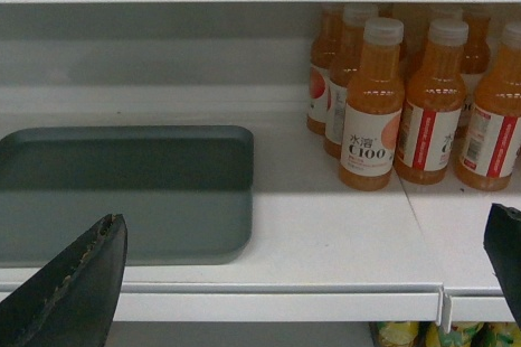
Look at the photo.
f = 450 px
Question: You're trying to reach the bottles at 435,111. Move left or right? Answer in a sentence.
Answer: Relative to my fingers, the bottles at 435,111 is on my right.

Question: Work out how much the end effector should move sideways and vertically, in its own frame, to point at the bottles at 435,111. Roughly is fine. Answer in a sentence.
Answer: In the gripper frame, pointing the fingers straight at the bottles at 435,111 calls for a shift of 7 in to the right and 6 in down.

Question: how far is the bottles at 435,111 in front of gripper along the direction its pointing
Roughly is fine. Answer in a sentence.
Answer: The bottles at 435,111 lies ahead of the gripper tips, along the gripper axis, by 14 in.

